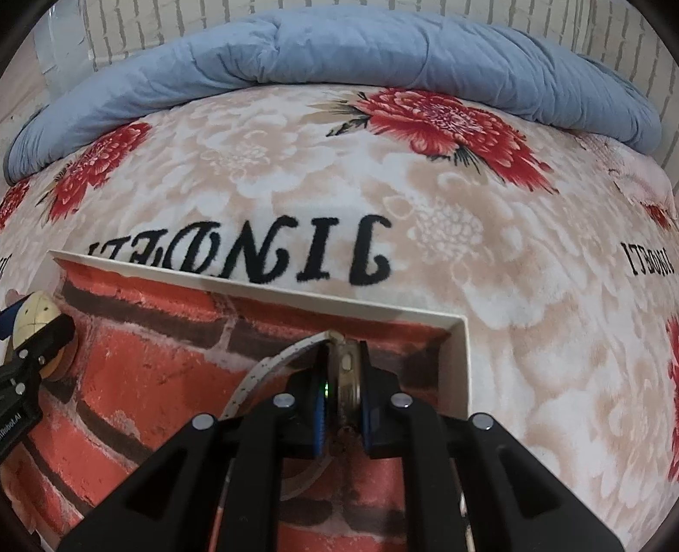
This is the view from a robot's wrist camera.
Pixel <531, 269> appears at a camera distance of 15.3 cm.
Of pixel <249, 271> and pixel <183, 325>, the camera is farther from pixel <249, 271>.
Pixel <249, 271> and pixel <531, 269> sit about 19.1 cm from each other.
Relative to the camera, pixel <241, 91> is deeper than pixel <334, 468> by 24.5 cm.
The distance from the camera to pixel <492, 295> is 14.8 cm.
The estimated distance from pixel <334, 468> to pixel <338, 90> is 44.1 cm.
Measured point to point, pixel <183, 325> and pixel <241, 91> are 40.5 cm apart.
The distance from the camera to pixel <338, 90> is 33.6 cm.
